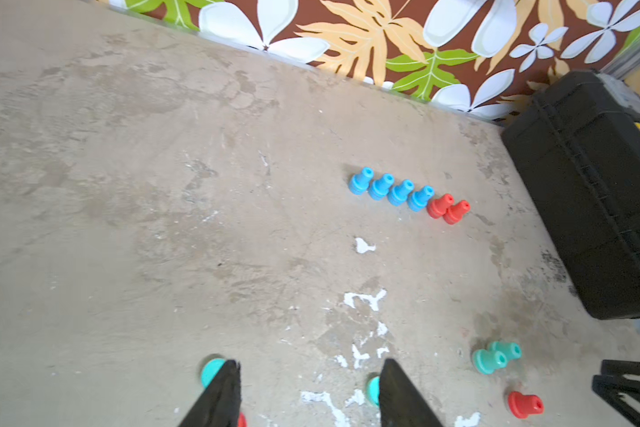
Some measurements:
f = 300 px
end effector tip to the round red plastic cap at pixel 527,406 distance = 385 millimeters
